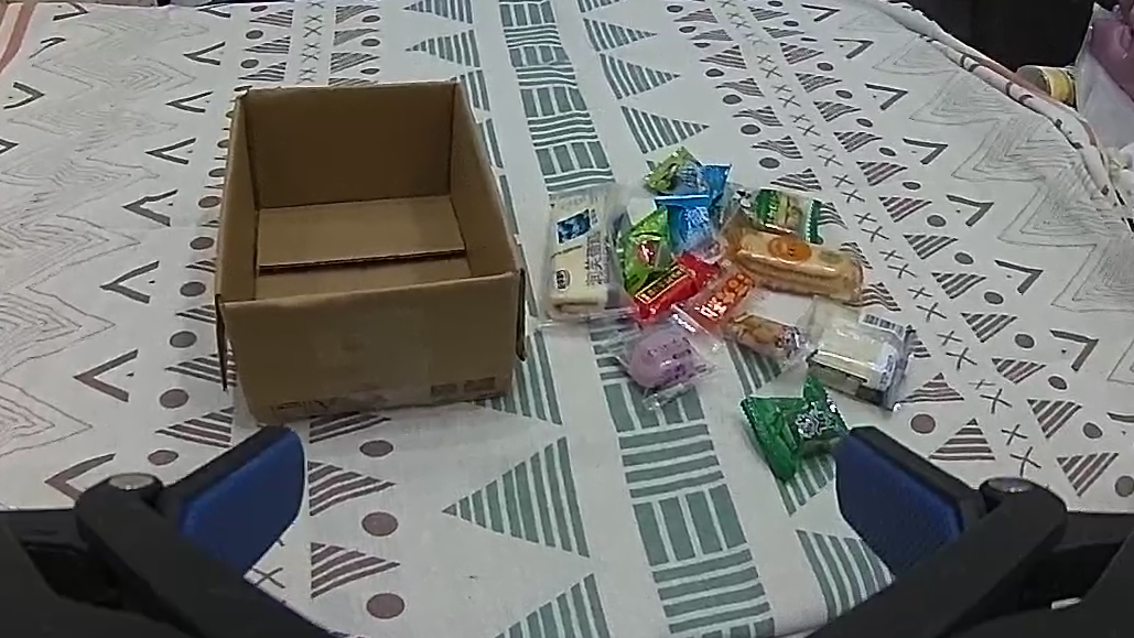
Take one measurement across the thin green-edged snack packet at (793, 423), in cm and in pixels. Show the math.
Real span ~ 4.8 cm
Endpoints: (756, 445), (831, 402)
Span in pixels = sqrt((831 - 756)**2 + (445 - 402)**2) = 86 px
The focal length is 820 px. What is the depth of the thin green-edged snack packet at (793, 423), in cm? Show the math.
Distance = focal length * real span / span in pixels = 820 * 4.8 / 86 = 45.8 cm
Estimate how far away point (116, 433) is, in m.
0.401
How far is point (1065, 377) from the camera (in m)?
0.482
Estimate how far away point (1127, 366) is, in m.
0.487
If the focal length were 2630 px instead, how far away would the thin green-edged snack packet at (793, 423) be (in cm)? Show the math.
Distance = focal length * real span / span in pixels = 2630 * 4.8 / 86 = 146.8 cm
